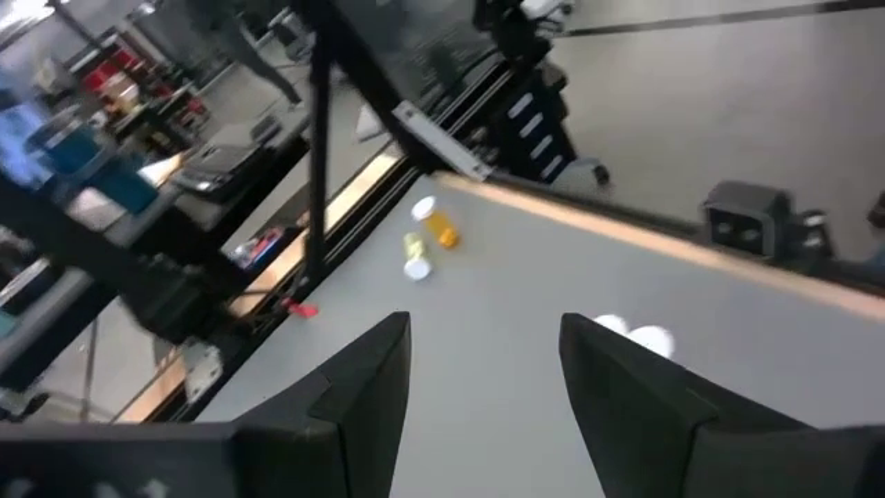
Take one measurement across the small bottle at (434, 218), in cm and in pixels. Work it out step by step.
Real span ≈ 6.3 cm
Opposite edges: (418, 202), (457, 241)
Span in pixels = √((457 - 418)² + (241 - 202)²) = 55 px
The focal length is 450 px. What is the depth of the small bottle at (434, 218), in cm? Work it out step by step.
Depth = focal length × real span / span in pixels = 450 × 6.3 / 55 = 51.5 cm
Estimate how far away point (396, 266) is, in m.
0.544
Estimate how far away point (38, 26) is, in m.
2.802
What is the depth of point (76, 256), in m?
0.436
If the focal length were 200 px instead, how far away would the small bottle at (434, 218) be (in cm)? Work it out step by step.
Depth = focal length × real span / span in pixels = 200 × 6.3 / 55 = 22.9 cm
